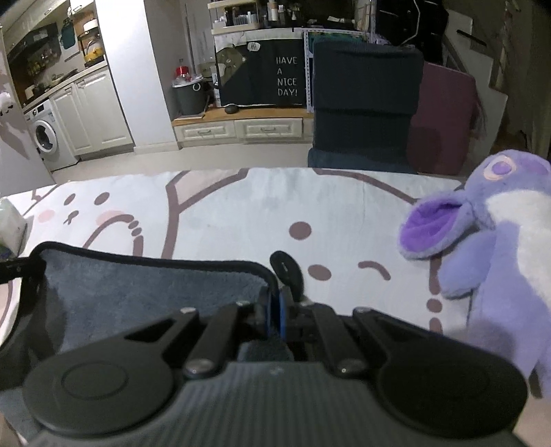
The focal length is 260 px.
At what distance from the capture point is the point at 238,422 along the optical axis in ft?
0.128

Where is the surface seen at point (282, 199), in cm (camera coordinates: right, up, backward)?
(0.7, 3.3, -25.4)

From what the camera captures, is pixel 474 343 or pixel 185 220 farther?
pixel 185 220

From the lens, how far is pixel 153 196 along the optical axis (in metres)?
0.276

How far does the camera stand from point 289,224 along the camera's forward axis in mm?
231

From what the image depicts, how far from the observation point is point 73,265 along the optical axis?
20.6cm

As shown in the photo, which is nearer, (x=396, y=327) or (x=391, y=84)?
(x=396, y=327)

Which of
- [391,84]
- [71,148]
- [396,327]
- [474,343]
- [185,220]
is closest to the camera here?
[396,327]

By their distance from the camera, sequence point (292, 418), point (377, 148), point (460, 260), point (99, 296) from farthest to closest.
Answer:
point (377, 148), point (99, 296), point (460, 260), point (292, 418)

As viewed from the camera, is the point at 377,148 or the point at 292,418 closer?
the point at 292,418

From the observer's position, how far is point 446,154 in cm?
142.0

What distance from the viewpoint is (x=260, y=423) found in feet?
0.127

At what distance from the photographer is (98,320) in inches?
6.38

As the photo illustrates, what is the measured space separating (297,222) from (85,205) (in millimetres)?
288

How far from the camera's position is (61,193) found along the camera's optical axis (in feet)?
1.040

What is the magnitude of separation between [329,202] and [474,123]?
6.733 feet

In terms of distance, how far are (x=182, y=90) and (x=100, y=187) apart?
1.701 meters

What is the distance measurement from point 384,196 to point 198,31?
7.305 ft

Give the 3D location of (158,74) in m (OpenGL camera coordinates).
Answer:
(-0.849, 1.145, -1.446)

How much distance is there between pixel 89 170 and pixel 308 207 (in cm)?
256.6

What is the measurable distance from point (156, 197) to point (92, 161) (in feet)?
8.446

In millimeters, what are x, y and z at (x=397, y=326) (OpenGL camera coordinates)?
(40, -31, -73)

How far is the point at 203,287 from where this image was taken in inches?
6.73
